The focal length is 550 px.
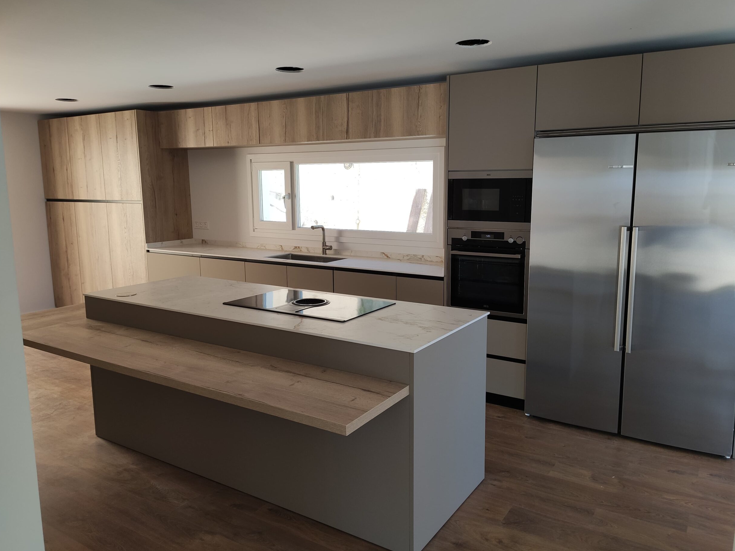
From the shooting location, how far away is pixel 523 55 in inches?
135

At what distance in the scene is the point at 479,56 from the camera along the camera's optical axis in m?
3.44

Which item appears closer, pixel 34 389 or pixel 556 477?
pixel 556 477

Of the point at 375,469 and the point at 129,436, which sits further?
the point at 129,436

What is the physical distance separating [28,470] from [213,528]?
1721mm

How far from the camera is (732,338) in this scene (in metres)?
2.95

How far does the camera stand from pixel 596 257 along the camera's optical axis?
326 centimetres

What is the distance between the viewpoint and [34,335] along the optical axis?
2827mm

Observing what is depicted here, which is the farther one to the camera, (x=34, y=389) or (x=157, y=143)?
(x=157, y=143)

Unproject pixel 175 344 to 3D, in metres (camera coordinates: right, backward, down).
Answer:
(-0.92, -2.66, 0.33)

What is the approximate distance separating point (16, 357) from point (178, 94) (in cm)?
452

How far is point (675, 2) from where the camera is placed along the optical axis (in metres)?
2.44

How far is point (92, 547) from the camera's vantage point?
2.35 m

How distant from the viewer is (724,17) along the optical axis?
2650mm

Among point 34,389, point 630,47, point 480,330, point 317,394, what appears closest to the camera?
point 317,394

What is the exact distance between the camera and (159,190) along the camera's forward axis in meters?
5.76

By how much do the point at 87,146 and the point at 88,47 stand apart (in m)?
3.02

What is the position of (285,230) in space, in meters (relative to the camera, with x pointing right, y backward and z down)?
(-0.82, -5.51, -0.45)

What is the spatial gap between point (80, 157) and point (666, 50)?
5648 millimetres

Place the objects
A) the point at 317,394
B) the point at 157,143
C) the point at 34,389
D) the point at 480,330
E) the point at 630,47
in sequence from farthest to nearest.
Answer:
the point at 157,143
the point at 34,389
the point at 630,47
the point at 480,330
the point at 317,394

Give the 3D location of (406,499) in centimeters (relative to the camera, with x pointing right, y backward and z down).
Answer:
(15, -220, 89)

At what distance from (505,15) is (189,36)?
1678mm

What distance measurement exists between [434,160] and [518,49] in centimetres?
132
